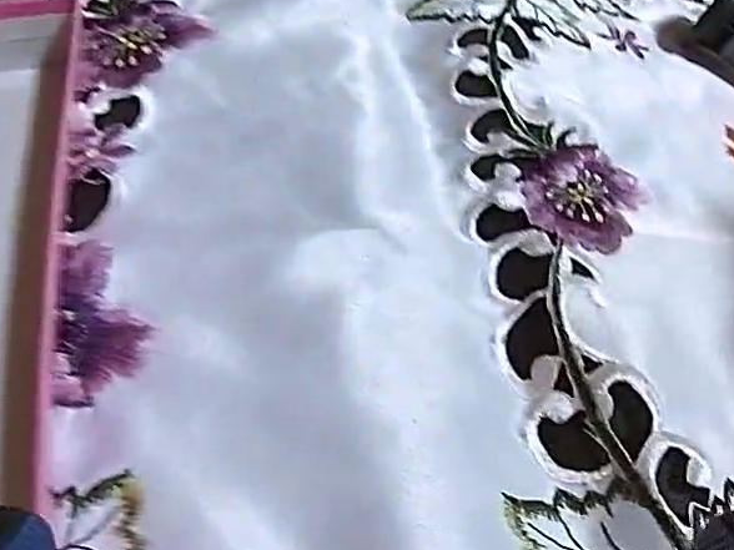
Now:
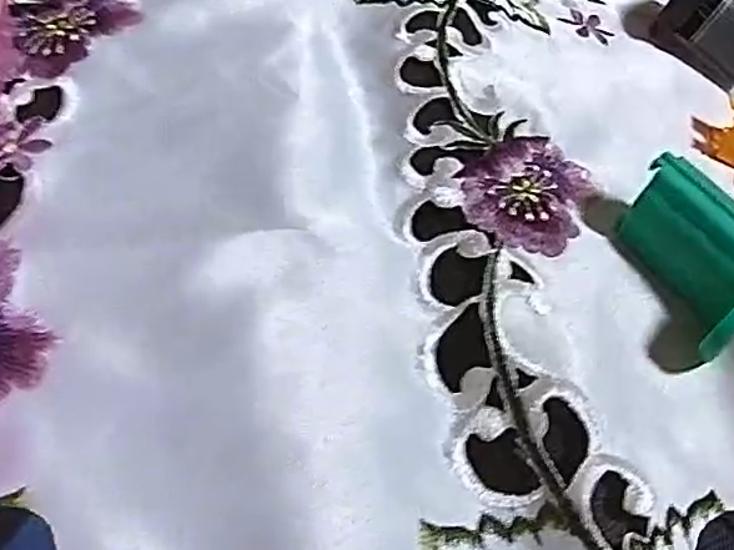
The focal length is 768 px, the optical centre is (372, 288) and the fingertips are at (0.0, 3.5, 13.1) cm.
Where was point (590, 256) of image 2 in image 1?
[642, 253]
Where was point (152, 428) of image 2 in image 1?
[251, 412]
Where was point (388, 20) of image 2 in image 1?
[441, 36]
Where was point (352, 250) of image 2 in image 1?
[425, 248]
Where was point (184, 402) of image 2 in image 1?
[279, 388]
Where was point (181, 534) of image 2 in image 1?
[284, 510]
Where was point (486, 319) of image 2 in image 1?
[552, 311]
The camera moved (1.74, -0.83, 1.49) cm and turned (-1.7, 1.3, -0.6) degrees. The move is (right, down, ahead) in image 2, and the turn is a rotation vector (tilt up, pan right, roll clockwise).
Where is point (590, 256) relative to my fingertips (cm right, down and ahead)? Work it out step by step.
Match in image 1: (642, 253)
Lens distortion: too large to triangulate
Estimated depth ≈ 25.1 cm
Right of the camera ≈ 7.3 cm
Down from the camera ≈ -1.1 cm
Offset = (right, down, depth) - fingertips = (7.3, -1.1, 25.1) - (0.0, 3.5, 13.1) = (7.3, -4.6, 12.0) cm
Between the fingers? no
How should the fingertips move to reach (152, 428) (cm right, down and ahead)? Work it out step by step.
Match in image 1: (251, 412)
Lens distortion: too large to triangulate
Estimated depth ≈ 18.1 cm
Right of the camera ≈ -5.4 cm
Down from the camera ≈ 3.4 cm
Offset = (right, down, depth) - fingertips = (-5.4, 3.4, 18.1) - (0.0, 3.5, 13.1) = (-5.4, -0.1, 5.0) cm
Between the fingers? no
